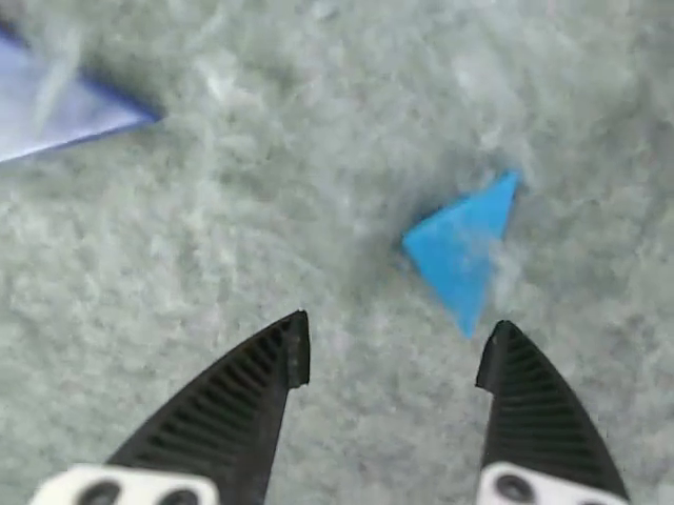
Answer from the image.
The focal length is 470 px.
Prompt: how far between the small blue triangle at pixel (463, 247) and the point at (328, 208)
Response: 3.9 cm

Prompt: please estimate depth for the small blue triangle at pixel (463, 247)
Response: 13.1 cm

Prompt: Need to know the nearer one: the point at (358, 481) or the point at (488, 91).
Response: The point at (488, 91)

